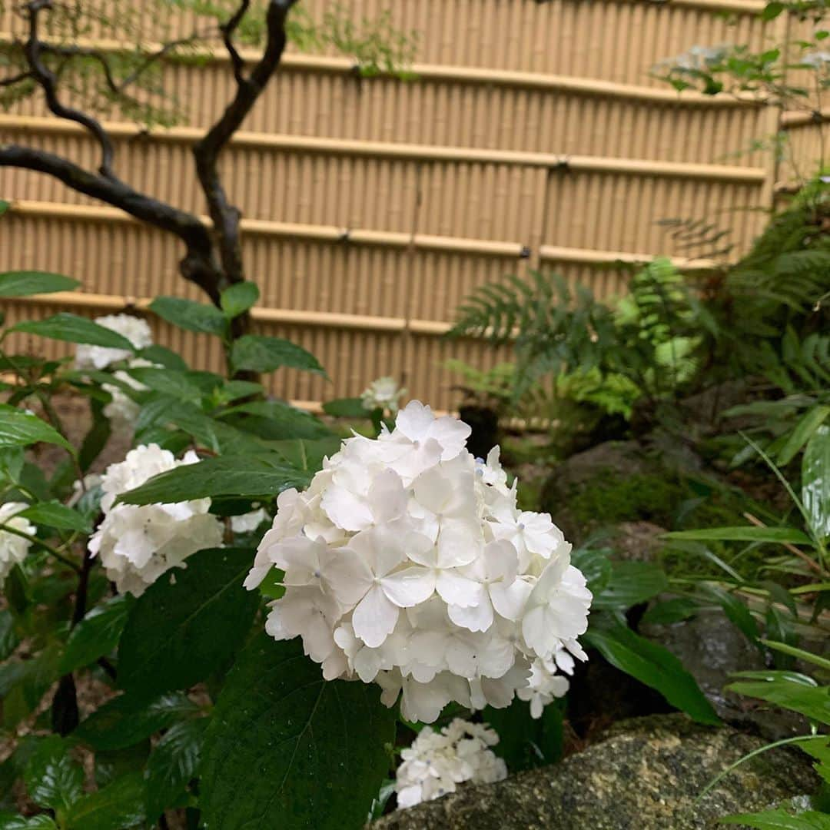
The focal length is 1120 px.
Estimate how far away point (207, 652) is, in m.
0.659
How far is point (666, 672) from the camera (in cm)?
71.0
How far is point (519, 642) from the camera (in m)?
0.507
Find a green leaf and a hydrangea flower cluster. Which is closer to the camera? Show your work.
Green leaf: at (218, 479), depth ≈ 60.2 cm
Hydrangea flower cluster: at (422, 570), depth ≈ 49.6 cm
Comparison: 49.6 < 60.2
Closer to the camera: hydrangea flower cluster
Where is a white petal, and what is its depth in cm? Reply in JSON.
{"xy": [374, 618], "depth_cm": 48.3}
